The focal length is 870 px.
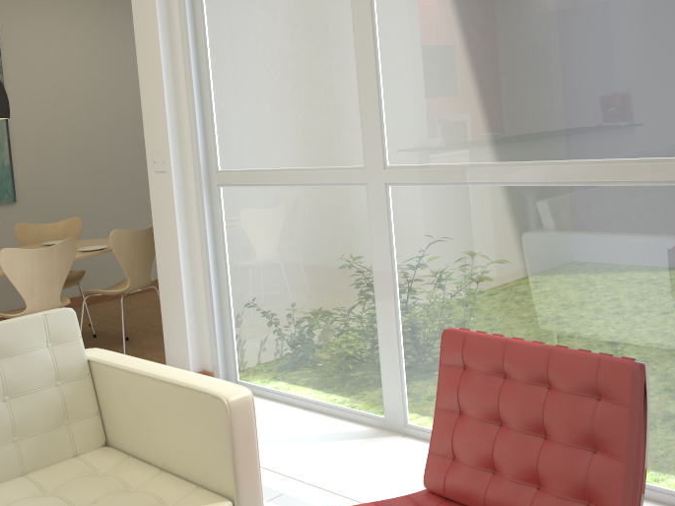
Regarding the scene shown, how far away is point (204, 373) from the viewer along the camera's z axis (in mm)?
5227

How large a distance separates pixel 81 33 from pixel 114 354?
5.55 metres

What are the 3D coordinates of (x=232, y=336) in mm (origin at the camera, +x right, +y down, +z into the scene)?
(-607, 475, 5094)

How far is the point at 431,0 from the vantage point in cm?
367

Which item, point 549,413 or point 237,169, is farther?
point 237,169

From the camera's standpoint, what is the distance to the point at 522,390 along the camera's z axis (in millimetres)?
2555

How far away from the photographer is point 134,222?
27.6 feet

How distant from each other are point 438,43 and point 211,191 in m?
1.84

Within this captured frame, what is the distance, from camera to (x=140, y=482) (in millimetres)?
2802

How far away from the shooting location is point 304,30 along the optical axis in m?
4.25

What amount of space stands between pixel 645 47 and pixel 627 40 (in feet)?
0.25

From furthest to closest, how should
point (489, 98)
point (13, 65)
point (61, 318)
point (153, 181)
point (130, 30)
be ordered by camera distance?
point (130, 30) > point (13, 65) > point (153, 181) > point (489, 98) > point (61, 318)

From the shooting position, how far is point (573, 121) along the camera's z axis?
3287 millimetres

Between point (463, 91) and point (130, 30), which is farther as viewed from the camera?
point (130, 30)

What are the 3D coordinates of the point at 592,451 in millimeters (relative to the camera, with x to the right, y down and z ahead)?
(680, 526, 2381)

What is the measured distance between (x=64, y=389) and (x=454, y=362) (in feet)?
4.37

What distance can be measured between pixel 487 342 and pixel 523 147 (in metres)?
1.09

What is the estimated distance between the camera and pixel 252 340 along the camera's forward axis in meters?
4.97

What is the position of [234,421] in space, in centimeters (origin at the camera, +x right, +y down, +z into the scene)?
(-30, 48, 257)

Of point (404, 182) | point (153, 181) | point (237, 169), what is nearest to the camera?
point (404, 182)

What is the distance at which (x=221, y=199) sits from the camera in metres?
4.97

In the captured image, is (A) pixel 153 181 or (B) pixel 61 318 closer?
(B) pixel 61 318

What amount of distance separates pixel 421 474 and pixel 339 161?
4.88 ft
